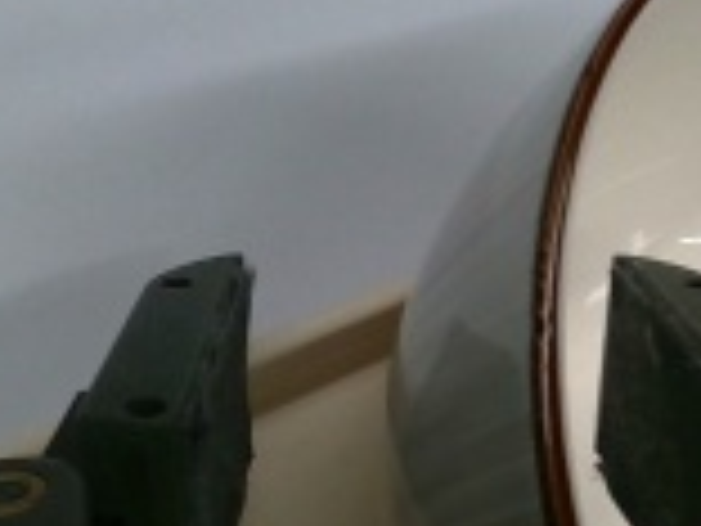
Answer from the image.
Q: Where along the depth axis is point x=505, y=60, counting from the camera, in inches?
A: Depth: 6.5 inches.
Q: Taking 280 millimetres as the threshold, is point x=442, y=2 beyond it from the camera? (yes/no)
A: no
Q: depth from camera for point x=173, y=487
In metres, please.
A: 0.069 metres.
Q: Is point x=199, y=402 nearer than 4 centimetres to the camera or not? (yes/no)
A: no
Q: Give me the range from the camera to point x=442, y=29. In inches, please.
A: Around 6.3 inches.
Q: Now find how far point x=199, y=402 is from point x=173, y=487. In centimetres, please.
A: My estimate is 0.8 centimetres.
